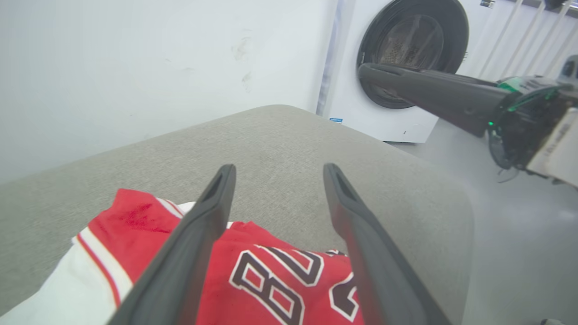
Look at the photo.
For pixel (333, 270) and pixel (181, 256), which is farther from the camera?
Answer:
pixel (333, 270)
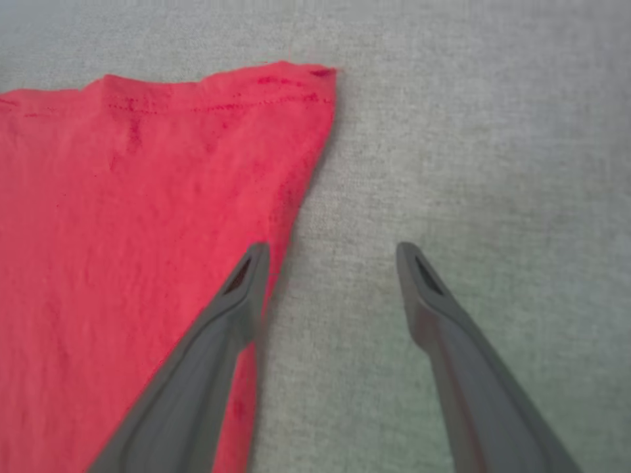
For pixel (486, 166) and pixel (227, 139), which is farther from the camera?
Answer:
pixel (227, 139)
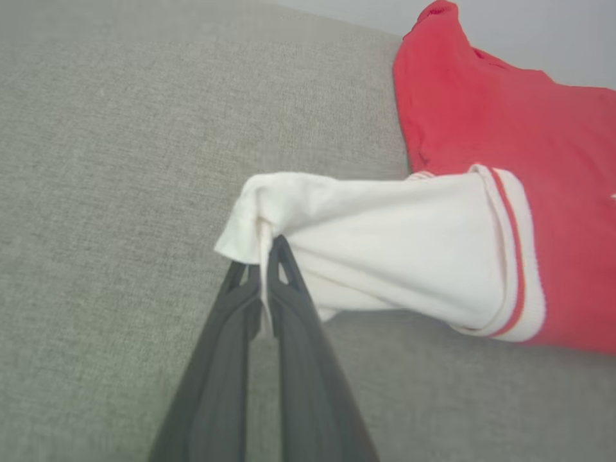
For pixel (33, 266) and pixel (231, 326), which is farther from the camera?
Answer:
pixel (33, 266)
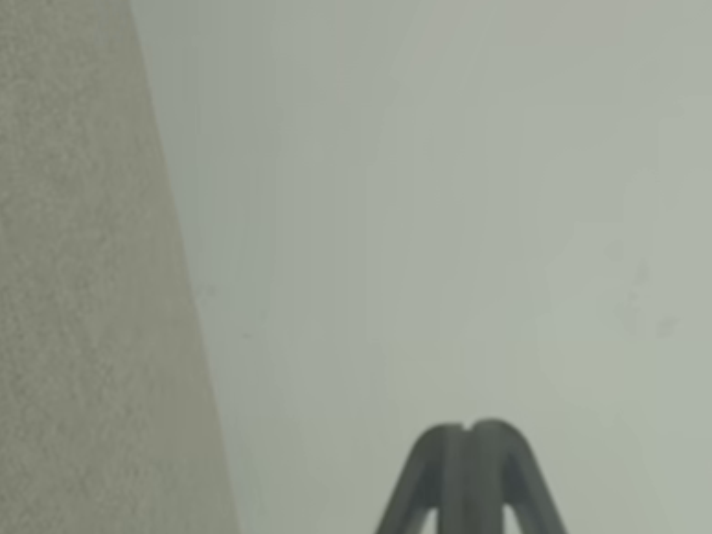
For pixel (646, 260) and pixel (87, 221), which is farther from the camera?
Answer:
pixel (646, 260)
